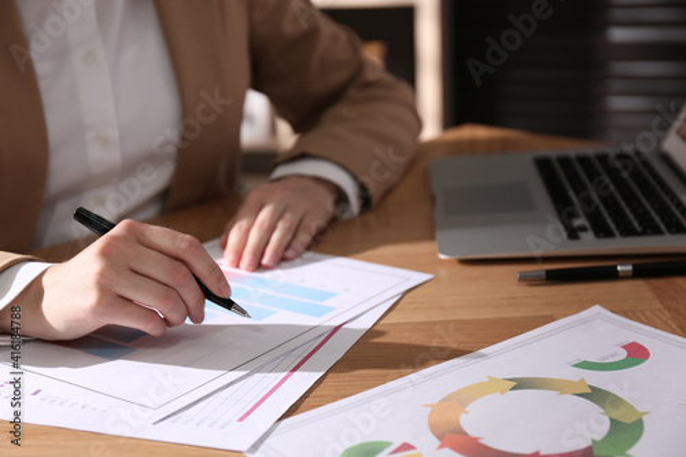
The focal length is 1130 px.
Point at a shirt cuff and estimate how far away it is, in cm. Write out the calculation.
Location: (328, 176)
Edges: (288, 161), (360, 199)
Size in pixels = √((360 - 288)² + (199 - 161)²) = 81 px
True size ≈ 6.9 cm
Depth = focal length · true size / size in pixels = 1130 · 6.9 / 81 = 96.3 cm
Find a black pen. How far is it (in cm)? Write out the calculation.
Location: (109, 225)
Edges: (76, 210), (249, 316)
Size in pixels = √((249 - 76)² + (316 - 210)²) = 203 px
True size ≈ 13.6 cm
Depth = focal length · true size / size in pixels = 1130 · 13.6 / 203 = 75.7 cm
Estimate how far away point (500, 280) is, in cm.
79.4
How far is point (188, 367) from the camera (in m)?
0.684
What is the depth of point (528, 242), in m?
0.831
